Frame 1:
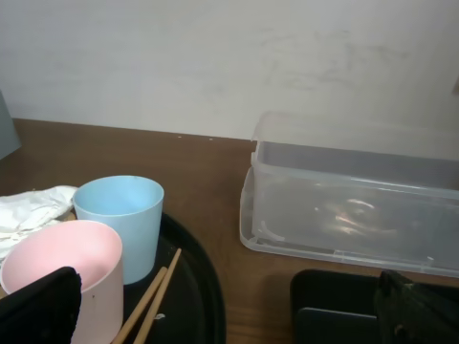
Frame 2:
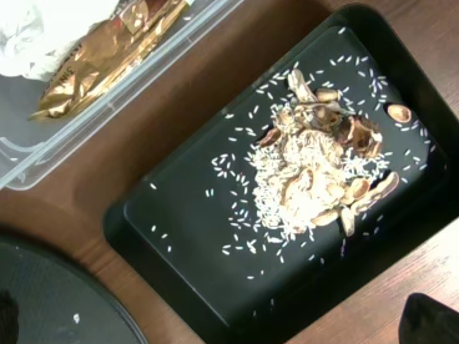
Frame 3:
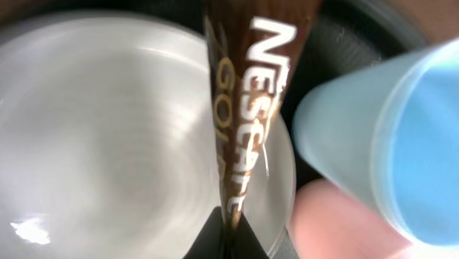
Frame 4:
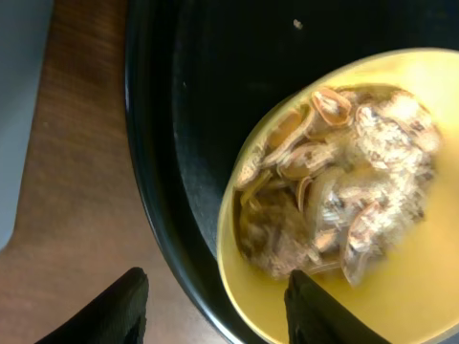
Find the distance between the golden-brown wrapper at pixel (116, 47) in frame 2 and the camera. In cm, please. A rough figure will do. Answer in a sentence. The golden-brown wrapper at pixel (116, 47) in frame 2 sits about 30 centimetres away.
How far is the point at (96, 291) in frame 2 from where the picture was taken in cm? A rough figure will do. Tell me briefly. Approximately 38 centimetres.
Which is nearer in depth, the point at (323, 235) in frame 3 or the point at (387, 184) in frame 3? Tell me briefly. Going with the point at (387, 184) in frame 3.
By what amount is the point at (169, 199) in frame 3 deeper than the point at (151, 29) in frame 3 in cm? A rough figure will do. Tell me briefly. 4 centimetres farther.
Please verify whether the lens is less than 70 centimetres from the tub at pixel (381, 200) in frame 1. Yes
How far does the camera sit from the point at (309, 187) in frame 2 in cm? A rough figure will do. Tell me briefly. Roughly 36 centimetres from the viewpoint.
